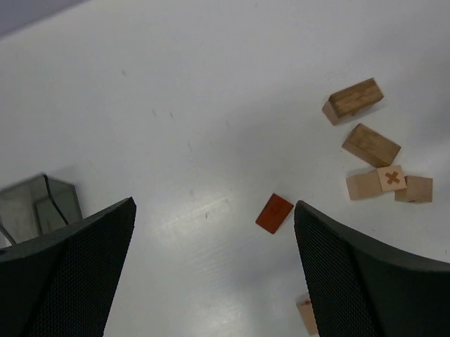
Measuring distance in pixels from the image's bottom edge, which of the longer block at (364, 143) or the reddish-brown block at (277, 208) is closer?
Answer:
The reddish-brown block.
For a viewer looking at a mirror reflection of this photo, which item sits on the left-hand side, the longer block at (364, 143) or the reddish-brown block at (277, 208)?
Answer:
The longer block.
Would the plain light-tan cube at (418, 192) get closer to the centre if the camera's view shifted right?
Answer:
Yes.
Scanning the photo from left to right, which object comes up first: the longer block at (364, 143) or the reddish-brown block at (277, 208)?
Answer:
The reddish-brown block.
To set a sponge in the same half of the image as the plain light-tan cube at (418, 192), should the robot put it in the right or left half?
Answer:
Right.
